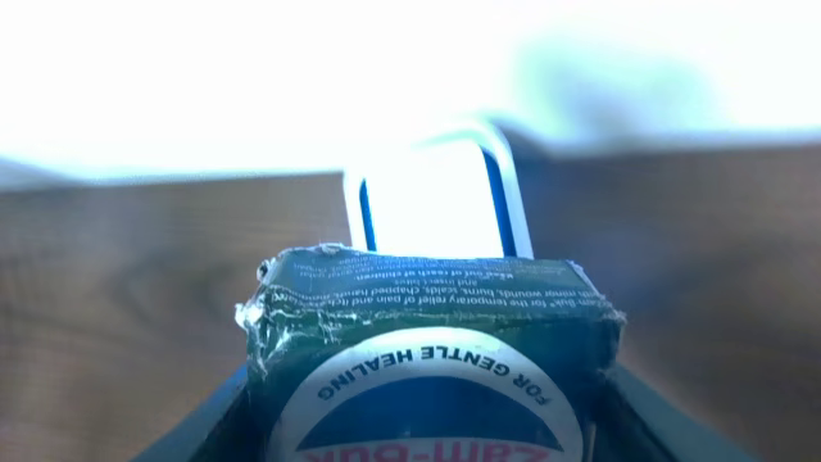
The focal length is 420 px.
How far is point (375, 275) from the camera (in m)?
0.077
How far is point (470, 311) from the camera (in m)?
0.067
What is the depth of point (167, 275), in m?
0.332
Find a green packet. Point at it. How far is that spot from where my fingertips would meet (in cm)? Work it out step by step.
Where the fingertips would meet: at (405, 382), depth ≈ 9.5 cm
Green packet: at (431, 359), depth ≈ 6.5 cm
Forward = object depth − fingertip depth = 6.5 − 9.5 = -3.0 cm
Right of the fingertips ≈ 0.4 cm
Down from the fingertips ≈ -1.4 cm
Total distance = √(forward² + right² + down²) = √((-3.0)² + 0.4² + (-1.4)²) = 3.3 cm
